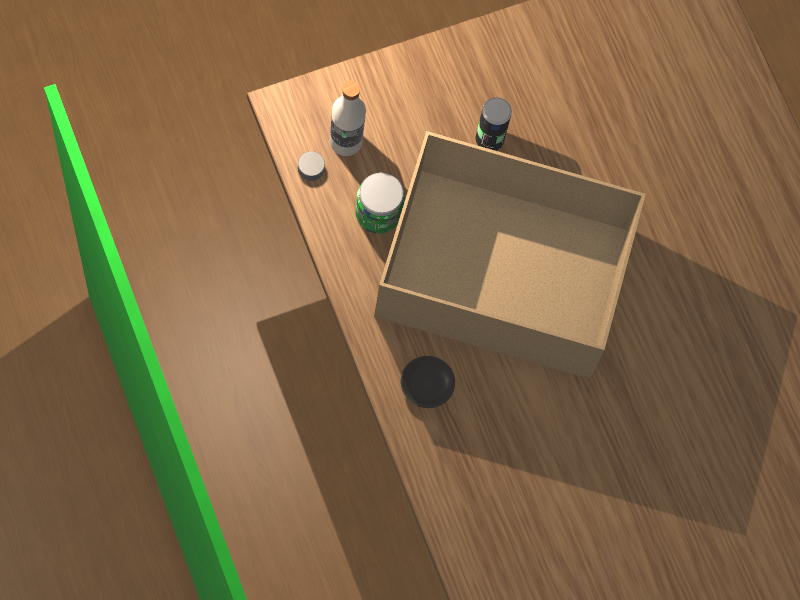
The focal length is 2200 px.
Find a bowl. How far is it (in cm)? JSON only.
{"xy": [427, 382], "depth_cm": 389.0}
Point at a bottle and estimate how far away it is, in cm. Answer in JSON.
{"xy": [348, 121], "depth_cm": 388.6}
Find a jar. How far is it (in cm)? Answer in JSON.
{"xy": [379, 203], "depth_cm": 389.3}
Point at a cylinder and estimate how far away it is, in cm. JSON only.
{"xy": [311, 166], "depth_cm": 398.7}
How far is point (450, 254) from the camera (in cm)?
397.2
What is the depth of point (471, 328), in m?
3.842
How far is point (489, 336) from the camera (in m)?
3.854
